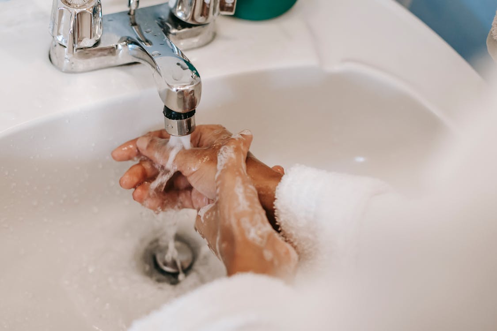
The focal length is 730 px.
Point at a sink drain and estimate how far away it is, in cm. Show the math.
Position in the image: (166, 262)
Edge pixels: (143, 263), (194, 259)
Size in pixels = sqrt((194 - 143)^2 + (263 - 259)^2) = 51 px
True size ≈ 5.8 cm
Depth = focal length * true size / size in pixels = 730 * 5.8 / 51 = 83.0 cm
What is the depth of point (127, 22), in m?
0.74
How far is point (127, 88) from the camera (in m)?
0.75
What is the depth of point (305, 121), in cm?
86.5
